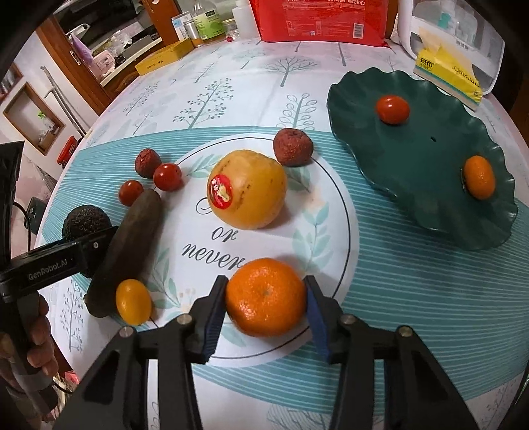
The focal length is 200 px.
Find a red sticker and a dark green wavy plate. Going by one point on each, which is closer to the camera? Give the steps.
Red sticker: pixel (221, 192), depth: about 10.7 cm
Dark green wavy plate: pixel (426, 172), depth: about 12.9 cm
Depths: 10.7 < 12.9
Answer: red sticker
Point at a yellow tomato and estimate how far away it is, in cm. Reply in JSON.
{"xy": [133, 301], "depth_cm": 11.6}
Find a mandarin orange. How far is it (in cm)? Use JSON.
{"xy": [266, 296], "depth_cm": 9.6}
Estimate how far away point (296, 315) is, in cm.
9.7
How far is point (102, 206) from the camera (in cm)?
19.8
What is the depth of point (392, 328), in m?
0.101
